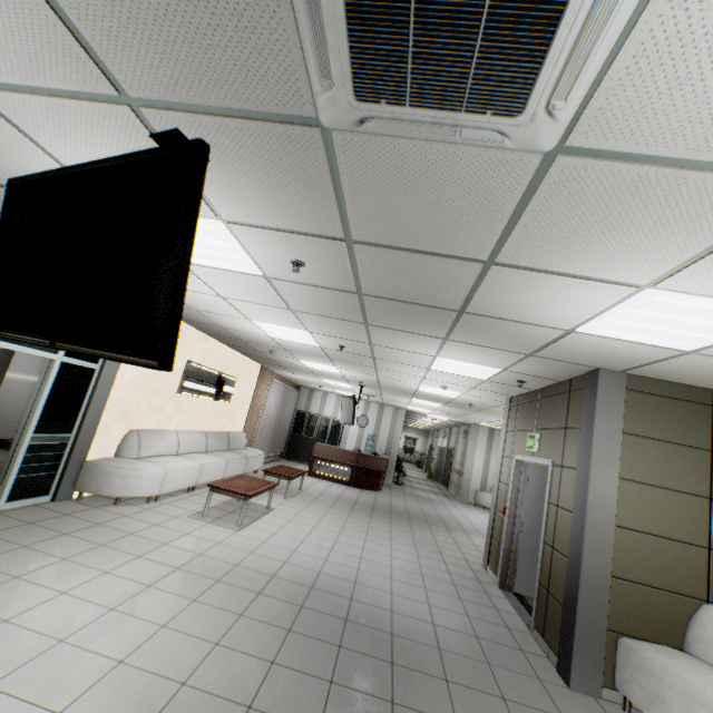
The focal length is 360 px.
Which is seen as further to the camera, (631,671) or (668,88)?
(631,671)

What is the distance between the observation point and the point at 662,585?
3648 millimetres

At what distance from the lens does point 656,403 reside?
402 centimetres

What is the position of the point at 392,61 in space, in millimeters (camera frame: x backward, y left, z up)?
(-1231, -125, 1018)

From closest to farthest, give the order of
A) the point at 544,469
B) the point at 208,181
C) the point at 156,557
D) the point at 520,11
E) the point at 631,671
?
the point at 520,11, the point at 208,181, the point at 631,671, the point at 156,557, the point at 544,469

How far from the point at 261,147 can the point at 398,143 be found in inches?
29.0

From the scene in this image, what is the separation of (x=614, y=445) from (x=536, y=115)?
391 centimetres

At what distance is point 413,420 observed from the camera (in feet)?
75.8

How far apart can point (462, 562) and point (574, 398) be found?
4.10m

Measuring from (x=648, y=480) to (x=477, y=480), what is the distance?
1211 cm

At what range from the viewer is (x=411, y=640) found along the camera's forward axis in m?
3.74

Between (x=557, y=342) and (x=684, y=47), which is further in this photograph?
(x=557, y=342)

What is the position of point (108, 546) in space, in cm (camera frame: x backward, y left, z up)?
(-425, 295, -226)

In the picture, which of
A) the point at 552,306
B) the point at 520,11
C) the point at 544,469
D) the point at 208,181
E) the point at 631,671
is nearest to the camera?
the point at 520,11

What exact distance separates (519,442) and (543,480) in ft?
2.35

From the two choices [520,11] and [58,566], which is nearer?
[520,11]

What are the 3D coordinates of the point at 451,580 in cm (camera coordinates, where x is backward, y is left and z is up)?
(-569, -152, -358)

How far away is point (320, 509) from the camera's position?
8289 mm

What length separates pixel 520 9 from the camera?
1.01 meters

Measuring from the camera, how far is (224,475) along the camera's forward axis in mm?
8539

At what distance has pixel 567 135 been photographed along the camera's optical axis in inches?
56.2

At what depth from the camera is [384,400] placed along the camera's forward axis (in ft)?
46.2

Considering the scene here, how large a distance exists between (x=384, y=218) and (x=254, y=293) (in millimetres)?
2541
